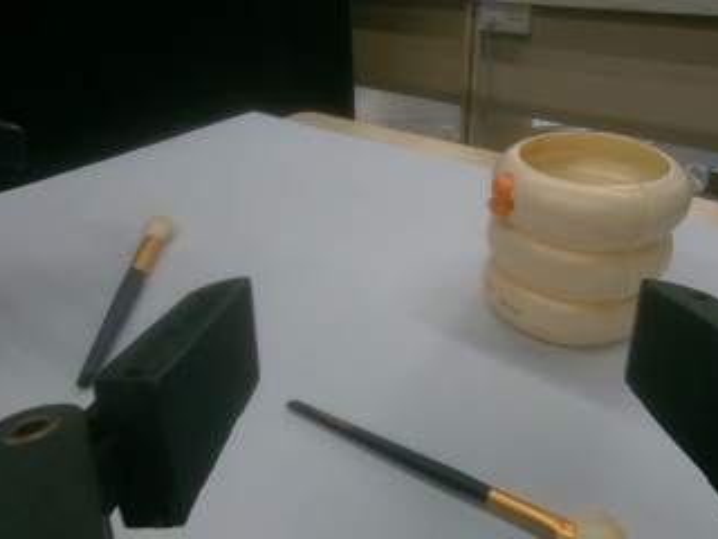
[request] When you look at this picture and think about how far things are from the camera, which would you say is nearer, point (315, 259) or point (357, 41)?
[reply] point (315, 259)
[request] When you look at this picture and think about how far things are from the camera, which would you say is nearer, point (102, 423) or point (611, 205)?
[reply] point (102, 423)
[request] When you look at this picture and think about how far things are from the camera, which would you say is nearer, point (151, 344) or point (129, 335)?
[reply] point (151, 344)
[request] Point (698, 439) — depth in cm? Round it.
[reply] approximately 8cm
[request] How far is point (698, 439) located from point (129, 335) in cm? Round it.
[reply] approximately 30cm
